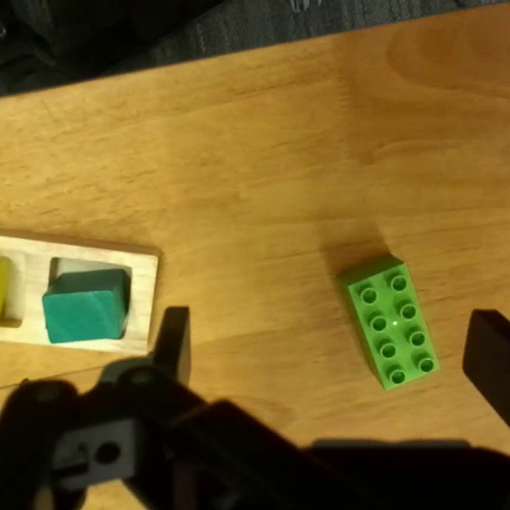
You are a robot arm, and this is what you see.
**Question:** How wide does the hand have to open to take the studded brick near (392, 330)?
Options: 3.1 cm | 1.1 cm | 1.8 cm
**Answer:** 3.1 cm

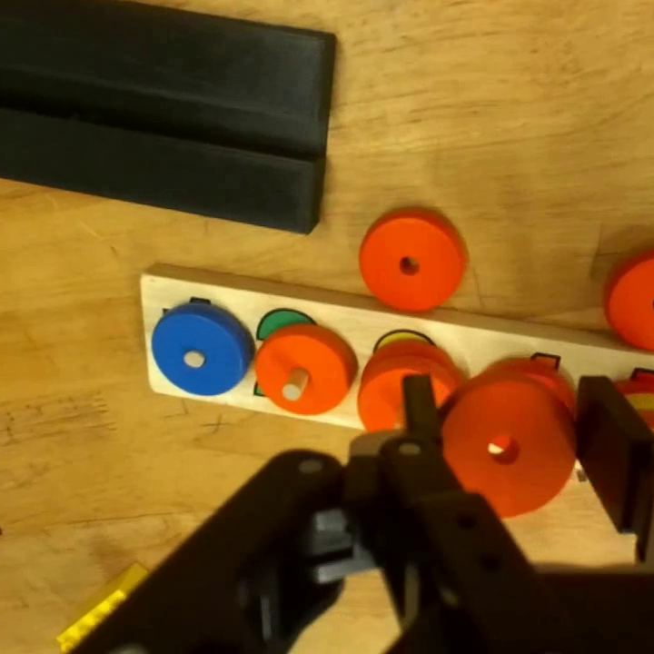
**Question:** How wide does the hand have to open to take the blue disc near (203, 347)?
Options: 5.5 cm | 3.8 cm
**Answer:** 3.8 cm

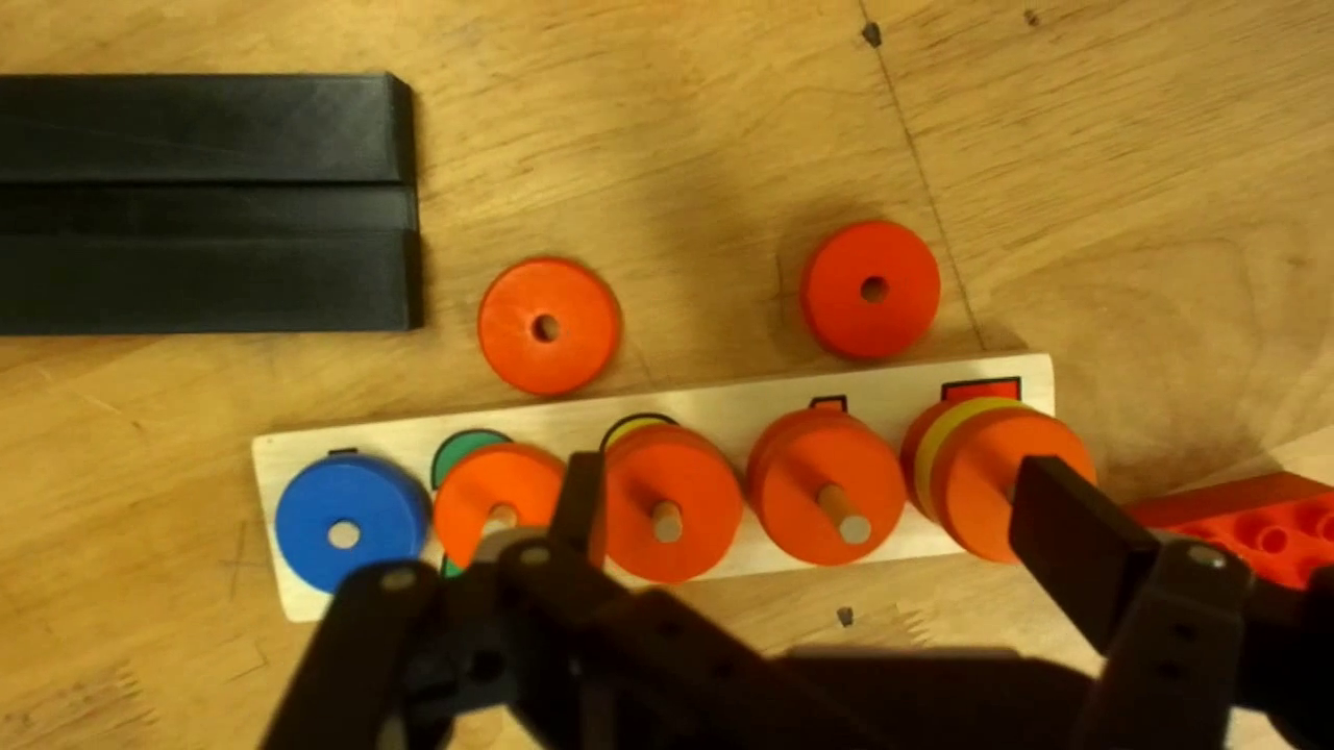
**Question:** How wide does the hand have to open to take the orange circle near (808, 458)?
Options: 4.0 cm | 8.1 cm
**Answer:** 4.0 cm

